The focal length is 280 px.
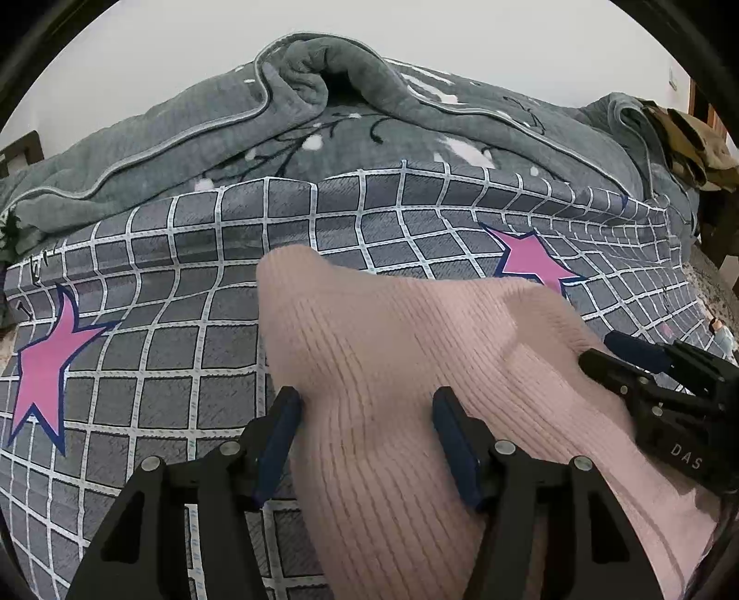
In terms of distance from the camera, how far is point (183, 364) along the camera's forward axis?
0.15 m

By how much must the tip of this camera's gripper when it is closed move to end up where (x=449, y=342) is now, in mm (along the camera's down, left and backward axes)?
(-24, -43, -10)

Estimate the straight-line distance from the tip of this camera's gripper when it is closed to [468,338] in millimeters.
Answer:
62

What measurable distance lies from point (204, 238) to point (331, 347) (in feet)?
0.55

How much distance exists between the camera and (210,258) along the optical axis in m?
0.22

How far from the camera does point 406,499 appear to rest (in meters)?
0.08

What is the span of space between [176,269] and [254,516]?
8.17 inches

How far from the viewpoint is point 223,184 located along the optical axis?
212mm

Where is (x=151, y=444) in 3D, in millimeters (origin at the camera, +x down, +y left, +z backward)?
(68, 118, -113)

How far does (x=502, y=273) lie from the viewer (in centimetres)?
21.5

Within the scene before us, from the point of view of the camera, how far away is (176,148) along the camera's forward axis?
0.19 meters

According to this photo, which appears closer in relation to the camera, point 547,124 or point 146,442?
point 146,442

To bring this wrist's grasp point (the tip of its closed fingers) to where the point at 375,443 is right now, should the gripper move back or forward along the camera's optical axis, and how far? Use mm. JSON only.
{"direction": "back", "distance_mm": 34}

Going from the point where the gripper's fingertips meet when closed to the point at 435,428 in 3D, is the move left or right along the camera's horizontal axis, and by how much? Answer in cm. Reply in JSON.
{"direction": "right", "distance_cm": 2.8}

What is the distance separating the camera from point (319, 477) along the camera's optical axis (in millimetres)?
90

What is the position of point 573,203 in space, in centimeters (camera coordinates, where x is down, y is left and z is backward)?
(-14.5, -25.6, -25.7)

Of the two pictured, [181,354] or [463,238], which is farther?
[463,238]

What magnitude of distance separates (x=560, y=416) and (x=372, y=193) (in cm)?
21.9

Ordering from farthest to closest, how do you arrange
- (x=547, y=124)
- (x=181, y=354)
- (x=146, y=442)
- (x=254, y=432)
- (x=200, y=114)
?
(x=547, y=124) > (x=200, y=114) > (x=181, y=354) > (x=146, y=442) > (x=254, y=432)

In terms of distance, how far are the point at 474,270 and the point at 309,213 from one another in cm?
14.4

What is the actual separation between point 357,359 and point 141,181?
266 millimetres

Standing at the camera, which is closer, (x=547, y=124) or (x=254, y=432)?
(x=254, y=432)

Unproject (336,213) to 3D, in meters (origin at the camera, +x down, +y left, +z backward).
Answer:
(-0.093, 0.025, -0.233)

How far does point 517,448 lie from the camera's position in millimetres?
71

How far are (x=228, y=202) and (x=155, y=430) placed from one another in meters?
0.18

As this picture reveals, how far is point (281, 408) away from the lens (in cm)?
9.5

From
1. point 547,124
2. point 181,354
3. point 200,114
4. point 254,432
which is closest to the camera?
point 254,432
